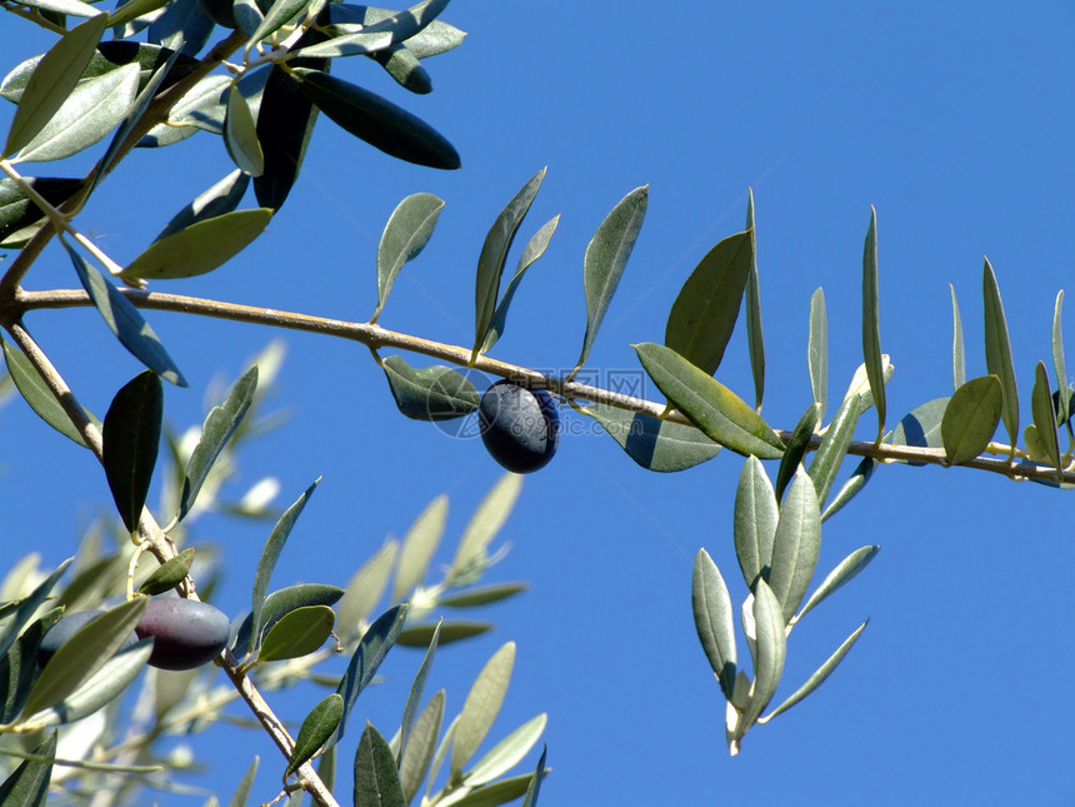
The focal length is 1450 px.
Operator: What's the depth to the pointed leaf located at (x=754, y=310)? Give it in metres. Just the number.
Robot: 0.315
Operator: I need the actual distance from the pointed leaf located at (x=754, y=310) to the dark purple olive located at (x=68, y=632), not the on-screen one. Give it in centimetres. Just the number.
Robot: 15.9
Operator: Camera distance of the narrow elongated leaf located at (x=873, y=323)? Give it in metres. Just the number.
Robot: 0.301
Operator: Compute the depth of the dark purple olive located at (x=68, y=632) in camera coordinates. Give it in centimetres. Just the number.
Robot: 29.9
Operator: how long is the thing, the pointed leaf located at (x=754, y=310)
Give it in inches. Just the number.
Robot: 1.9
